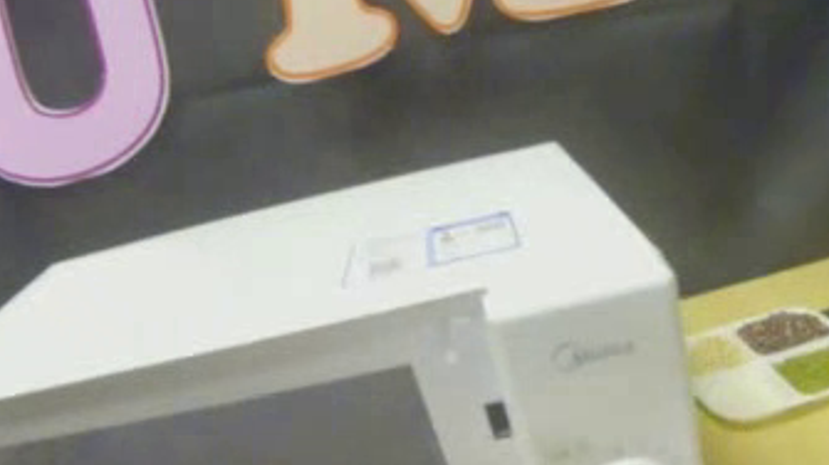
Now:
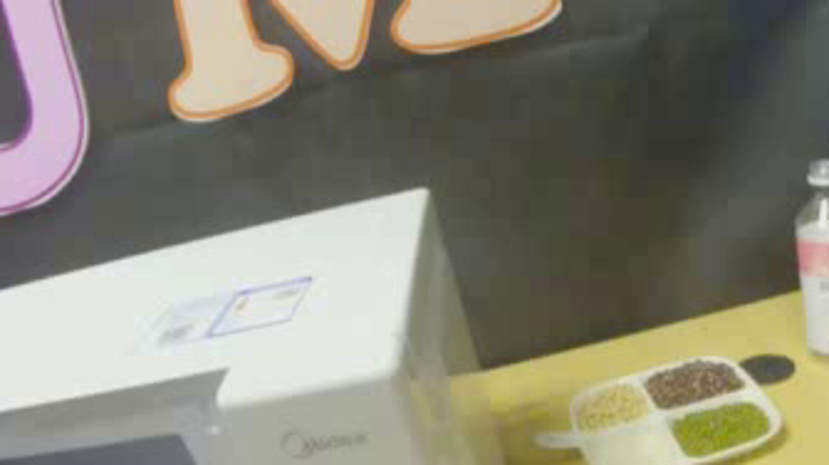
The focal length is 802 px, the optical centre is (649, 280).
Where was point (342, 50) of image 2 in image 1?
[445, 14]
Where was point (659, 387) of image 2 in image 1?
[752, 336]
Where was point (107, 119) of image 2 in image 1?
[186, 83]
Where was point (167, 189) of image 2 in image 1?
[247, 154]
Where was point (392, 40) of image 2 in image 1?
[494, 6]
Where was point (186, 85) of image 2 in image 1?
[286, 45]
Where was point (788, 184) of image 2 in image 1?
out of view
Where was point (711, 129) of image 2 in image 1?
[784, 99]
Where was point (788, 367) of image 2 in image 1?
out of view
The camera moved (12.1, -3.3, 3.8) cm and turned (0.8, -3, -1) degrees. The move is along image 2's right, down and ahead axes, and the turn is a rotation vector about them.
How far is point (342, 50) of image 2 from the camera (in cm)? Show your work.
Same point in image 1: (445, 14)
Lens distortion: too large to triangulate
Depth by eye ≈ 62.3 cm
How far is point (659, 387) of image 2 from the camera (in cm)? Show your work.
Same point in image 1: (752, 336)
Lens distortion: too large to triangulate
Depth by eye ≈ 67.7 cm
